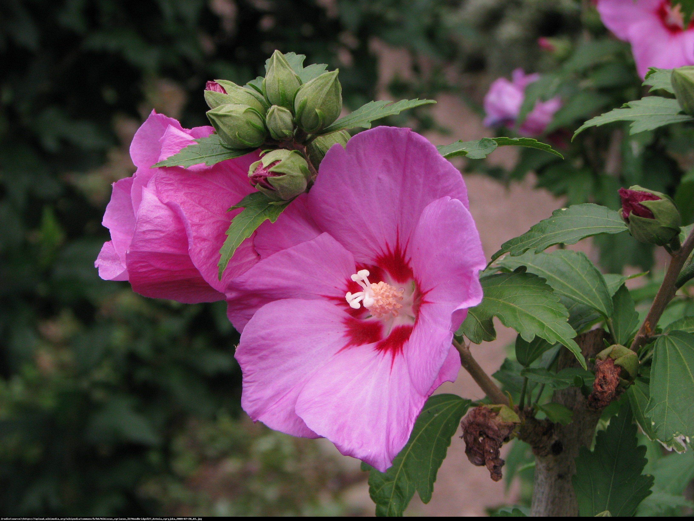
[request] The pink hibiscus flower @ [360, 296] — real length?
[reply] 9.3 centimetres
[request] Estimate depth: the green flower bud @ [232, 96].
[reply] 28.6 centimetres
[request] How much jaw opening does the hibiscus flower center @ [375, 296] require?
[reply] 1.0 centimetres
